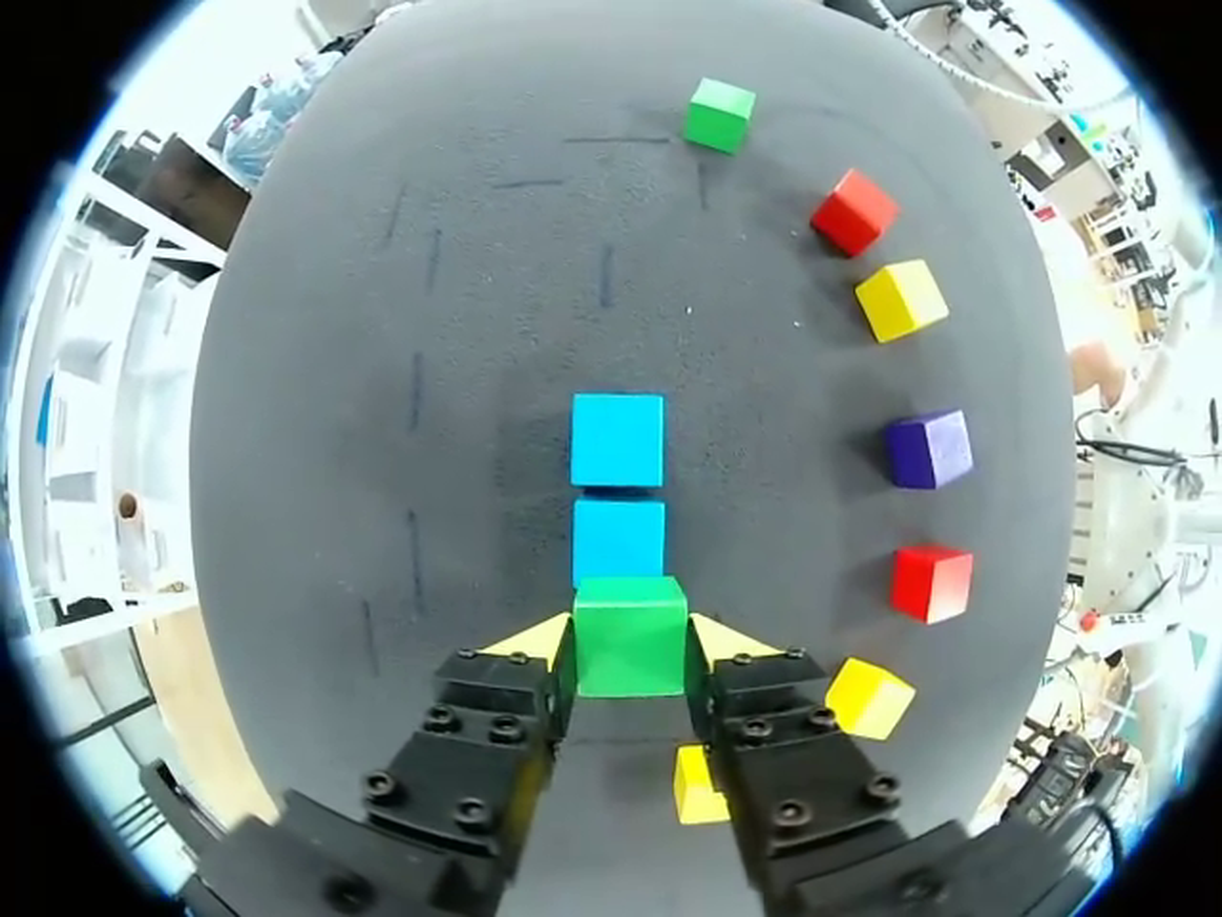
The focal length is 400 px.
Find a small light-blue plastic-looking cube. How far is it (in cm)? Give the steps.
Position in the image: (617, 428)
Edge pixels: (617, 394), (617, 486)
Size in the image = 486 − 394 = 92 px
True size ≈ 3.0 cm
Depth = focal length × true size / size in the image = 400 × 3.0 / 92 = 13.0 cm
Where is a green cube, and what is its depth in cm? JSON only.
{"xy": [631, 621], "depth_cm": 9.8}
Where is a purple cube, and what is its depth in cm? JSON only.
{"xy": [930, 449], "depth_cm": 13.4}
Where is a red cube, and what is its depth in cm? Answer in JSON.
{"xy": [860, 211], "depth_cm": 13.5}
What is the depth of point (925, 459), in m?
0.138
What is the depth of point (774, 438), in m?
0.162
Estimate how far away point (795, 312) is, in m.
0.163
